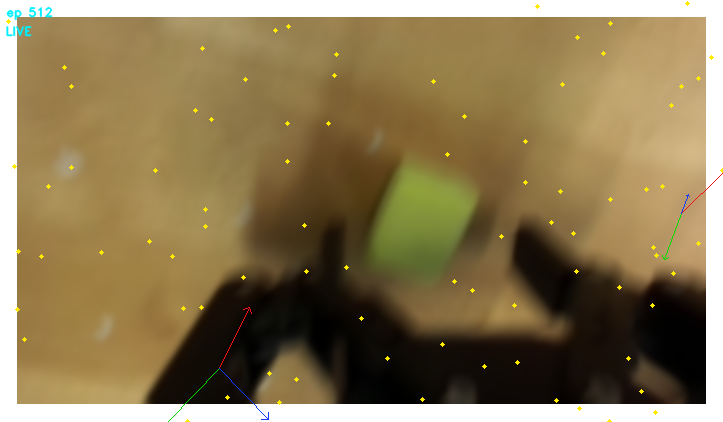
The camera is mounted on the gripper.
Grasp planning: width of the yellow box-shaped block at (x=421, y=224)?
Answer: Approximately 0.034 m
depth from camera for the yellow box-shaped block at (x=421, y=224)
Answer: Approximately 0.146 m
